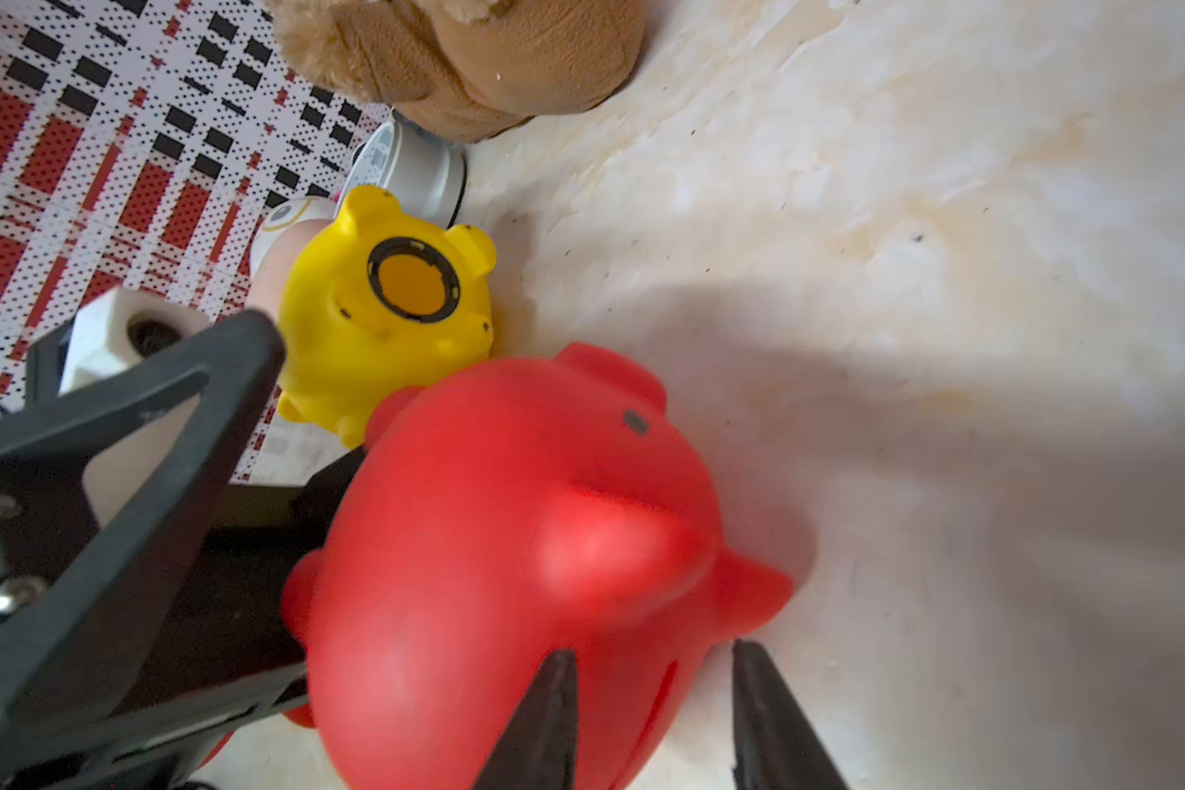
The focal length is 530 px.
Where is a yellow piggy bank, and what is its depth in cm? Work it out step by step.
Location: (385, 322)
Endpoints: (338, 435), (426, 222)
Size in the image = √((426 − 338)² + (435 − 222)²) = 230 px
Actual size ≈ 10.8 cm
Depth = focal length × actual size / size in the image = 530 × 10.8 / 230 = 24.9 cm
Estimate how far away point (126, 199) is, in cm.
55.3
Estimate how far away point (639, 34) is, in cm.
28.5
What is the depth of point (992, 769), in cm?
11.7
